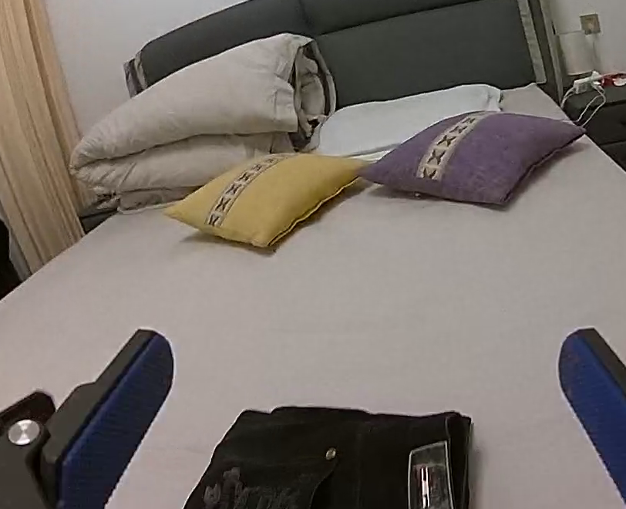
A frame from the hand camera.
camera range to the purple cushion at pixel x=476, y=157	3.4 feet
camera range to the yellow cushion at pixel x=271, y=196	3.9 feet
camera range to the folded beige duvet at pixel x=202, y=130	5.7 feet
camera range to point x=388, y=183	3.9 feet
